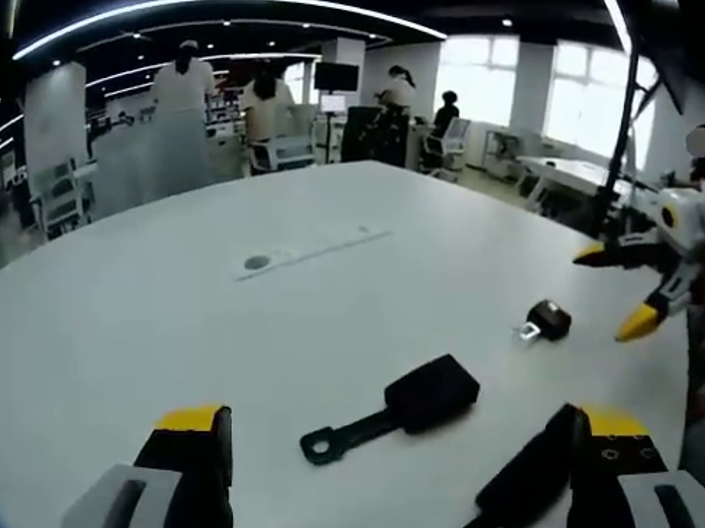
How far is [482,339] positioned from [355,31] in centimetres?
628.7

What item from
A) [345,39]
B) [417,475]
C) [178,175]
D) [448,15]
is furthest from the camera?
[345,39]

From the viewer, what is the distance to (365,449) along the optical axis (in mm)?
207

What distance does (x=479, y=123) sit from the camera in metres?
4.403

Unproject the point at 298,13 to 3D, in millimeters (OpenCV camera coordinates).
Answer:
(-1141, -4322, 3981)

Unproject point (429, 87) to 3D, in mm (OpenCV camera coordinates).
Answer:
(1328, -3332, 4940)

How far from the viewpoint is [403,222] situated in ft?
1.962

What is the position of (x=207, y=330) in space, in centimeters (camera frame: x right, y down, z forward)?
(-17.1, 7.6, 32.4)

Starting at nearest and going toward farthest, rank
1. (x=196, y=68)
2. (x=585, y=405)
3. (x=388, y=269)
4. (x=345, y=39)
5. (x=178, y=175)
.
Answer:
(x=585, y=405)
(x=388, y=269)
(x=178, y=175)
(x=196, y=68)
(x=345, y=39)

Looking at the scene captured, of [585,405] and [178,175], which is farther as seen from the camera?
[178,175]

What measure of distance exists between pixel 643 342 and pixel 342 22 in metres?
6.175

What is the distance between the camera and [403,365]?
28.3cm

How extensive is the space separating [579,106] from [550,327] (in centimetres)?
454.6

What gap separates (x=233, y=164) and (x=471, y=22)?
455.4 centimetres

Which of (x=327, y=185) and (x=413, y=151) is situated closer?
(x=327, y=185)

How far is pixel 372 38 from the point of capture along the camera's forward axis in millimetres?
5140

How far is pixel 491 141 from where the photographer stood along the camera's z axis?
4333 millimetres

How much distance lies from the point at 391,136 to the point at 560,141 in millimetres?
2624

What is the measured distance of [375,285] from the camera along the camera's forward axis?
1.325 feet

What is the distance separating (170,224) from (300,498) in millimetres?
624

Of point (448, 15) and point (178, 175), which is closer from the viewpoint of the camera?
point (178, 175)

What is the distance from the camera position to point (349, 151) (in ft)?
9.292

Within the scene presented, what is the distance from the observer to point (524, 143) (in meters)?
2.215
